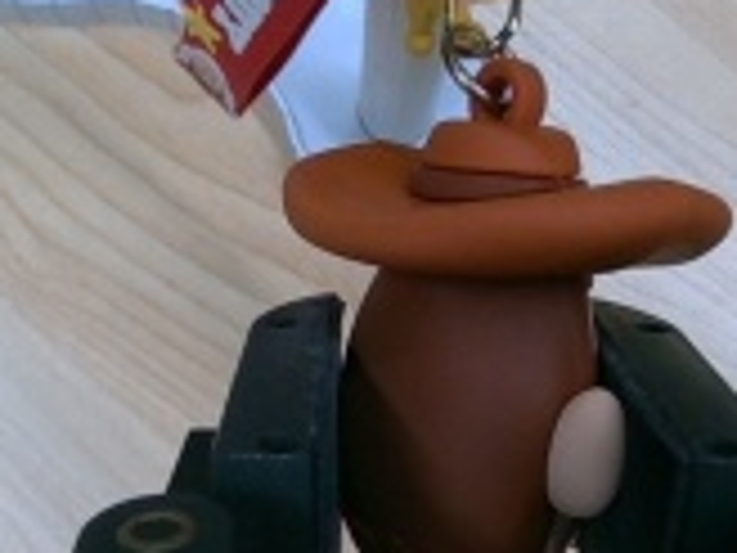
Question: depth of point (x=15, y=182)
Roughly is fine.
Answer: About 11 inches

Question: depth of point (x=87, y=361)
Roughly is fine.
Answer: About 10 inches

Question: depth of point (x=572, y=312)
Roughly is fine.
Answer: About 3 inches

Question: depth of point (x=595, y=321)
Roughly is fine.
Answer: About 4 inches

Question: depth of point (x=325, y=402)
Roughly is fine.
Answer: About 3 inches

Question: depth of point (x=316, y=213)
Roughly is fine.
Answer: About 4 inches

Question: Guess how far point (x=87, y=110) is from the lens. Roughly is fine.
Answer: About 11 inches

